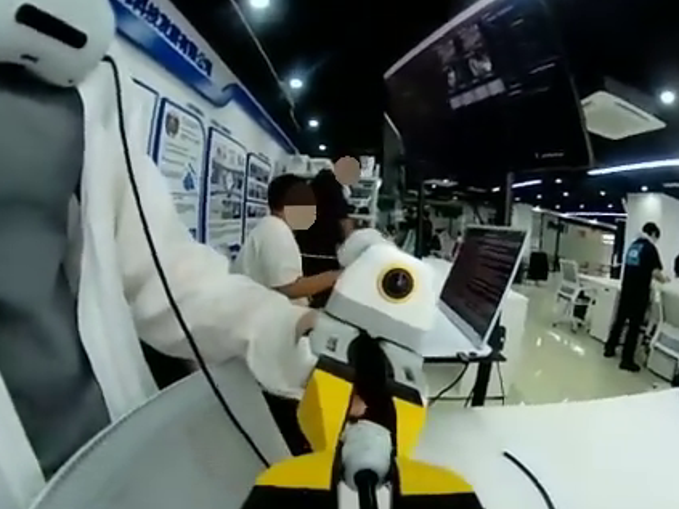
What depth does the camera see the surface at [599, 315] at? Depth: 3.15m.
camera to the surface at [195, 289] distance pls I'd say 0.33m.
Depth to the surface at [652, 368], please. Looks like 1.92m.
